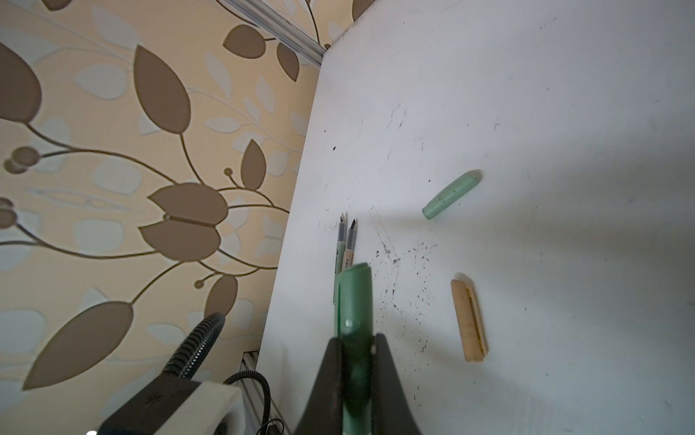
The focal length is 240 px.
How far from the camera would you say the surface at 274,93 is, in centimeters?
60.2 cm
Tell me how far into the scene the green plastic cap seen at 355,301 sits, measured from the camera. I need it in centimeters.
8.8 cm
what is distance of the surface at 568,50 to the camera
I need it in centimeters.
19.0 cm
